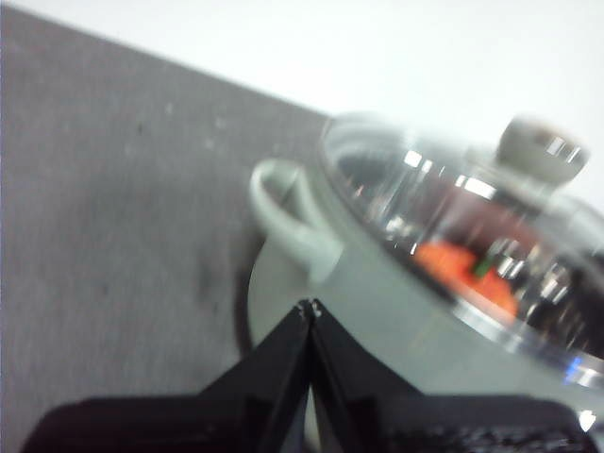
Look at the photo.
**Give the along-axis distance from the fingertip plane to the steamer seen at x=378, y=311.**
5.6 cm

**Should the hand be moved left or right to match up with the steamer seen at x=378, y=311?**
right

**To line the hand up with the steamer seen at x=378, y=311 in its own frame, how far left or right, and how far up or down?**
right: 3.2 cm, then down: 3.4 cm

